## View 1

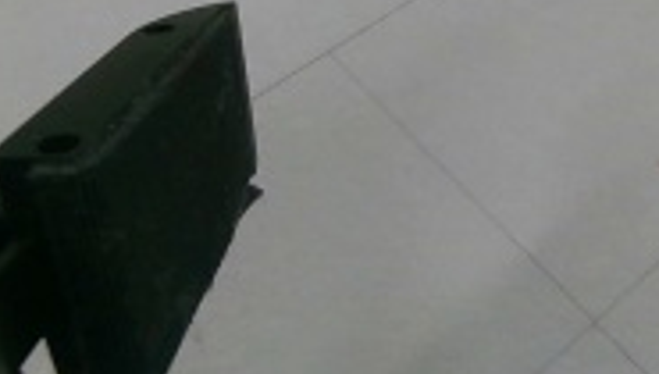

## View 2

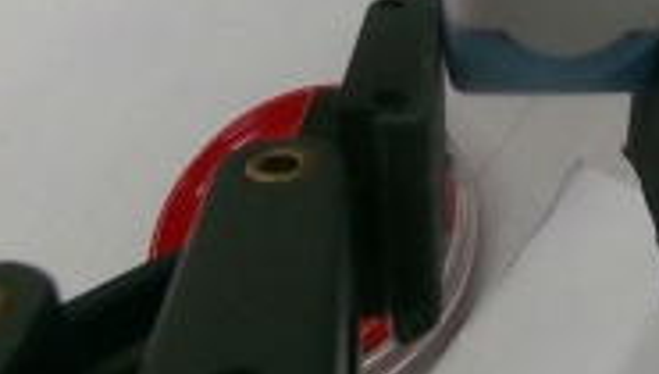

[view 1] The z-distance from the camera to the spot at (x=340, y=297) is 156 mm.
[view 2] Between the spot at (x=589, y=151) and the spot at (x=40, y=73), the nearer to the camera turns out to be the spot at (x=589, y=151).
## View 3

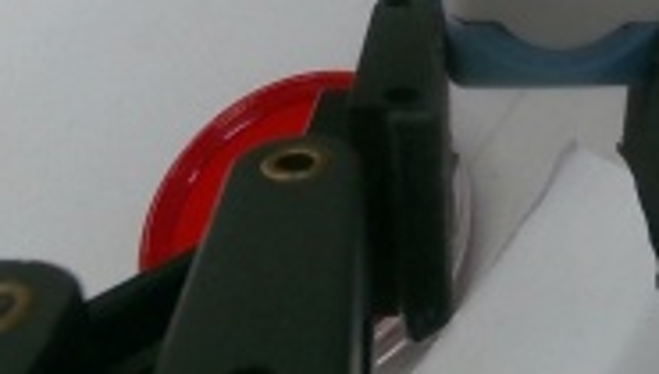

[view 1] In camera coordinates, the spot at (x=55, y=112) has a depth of 84 mm.
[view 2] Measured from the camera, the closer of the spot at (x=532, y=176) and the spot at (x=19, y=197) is the spot at (x=532, y=176).
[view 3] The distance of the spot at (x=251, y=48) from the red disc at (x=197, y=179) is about 56 mm.
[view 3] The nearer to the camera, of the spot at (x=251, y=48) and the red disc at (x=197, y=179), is the red disc at (x=197, y=179).
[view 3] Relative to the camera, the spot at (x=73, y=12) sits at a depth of 284 mm.
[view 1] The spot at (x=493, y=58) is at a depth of 180 mm.
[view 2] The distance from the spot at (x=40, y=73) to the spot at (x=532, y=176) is 178 mm.
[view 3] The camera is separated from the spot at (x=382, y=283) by 89 mm.
